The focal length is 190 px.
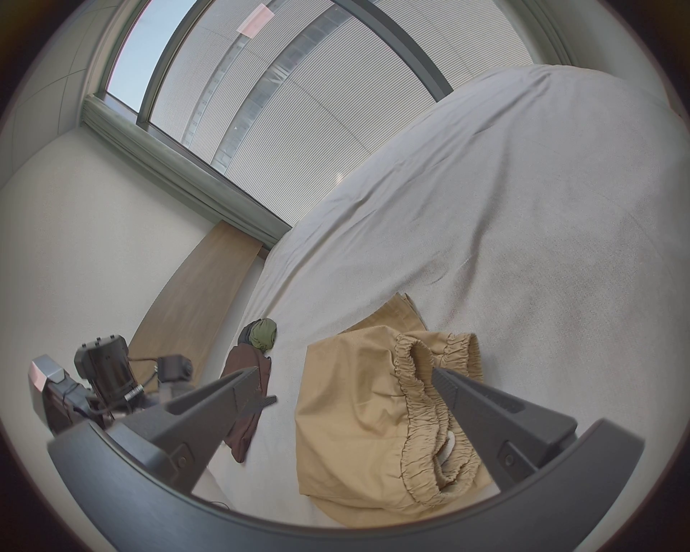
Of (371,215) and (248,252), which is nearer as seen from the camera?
(371,215)

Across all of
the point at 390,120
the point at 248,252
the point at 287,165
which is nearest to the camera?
the point at 390,120

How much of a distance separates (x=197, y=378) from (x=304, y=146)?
1.436m

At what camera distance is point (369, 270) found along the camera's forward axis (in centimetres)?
36.1

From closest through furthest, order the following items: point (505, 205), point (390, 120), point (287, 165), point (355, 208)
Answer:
point (505, 205) < point (355, 208) < point (390, 120) < point (287, 165)

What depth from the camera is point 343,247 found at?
1.639ft

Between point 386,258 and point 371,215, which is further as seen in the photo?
point 371,215

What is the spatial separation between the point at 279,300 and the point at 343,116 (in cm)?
108.0

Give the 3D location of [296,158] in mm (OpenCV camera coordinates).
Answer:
(-309, -760, 1070)

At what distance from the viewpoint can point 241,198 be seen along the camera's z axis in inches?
45.75

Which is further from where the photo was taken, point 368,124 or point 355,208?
point 368,124

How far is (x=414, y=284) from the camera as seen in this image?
0.853 feet

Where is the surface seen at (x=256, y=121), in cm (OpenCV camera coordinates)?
(-55.4, -97.8, 90.1)

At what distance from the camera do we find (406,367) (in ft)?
0.511

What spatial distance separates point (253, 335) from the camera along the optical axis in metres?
0.551

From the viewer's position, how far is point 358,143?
1.002 metres

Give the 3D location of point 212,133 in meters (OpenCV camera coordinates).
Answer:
(-0.921, -0.990, 0.929)

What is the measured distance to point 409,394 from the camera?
0.160 metres

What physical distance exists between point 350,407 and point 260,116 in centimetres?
144.5

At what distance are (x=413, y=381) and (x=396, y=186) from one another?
18.33 inches

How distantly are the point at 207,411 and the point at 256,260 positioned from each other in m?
1.520

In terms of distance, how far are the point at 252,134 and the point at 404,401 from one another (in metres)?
1.472

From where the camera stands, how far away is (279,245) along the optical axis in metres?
1.272
